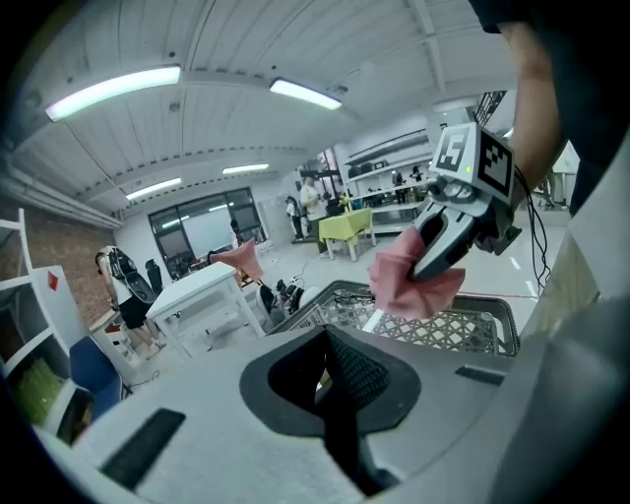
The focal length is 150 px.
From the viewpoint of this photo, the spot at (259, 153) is 308.6 centimeters away.
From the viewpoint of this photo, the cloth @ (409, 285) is 16.9 centimeters away.
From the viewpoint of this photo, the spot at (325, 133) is 311.3 centimeters away.
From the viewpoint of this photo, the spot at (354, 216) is 231.0 centimeters away.
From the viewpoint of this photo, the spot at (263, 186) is 489.1 centimeters away.
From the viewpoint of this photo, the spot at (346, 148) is 718.9 centimeters away.
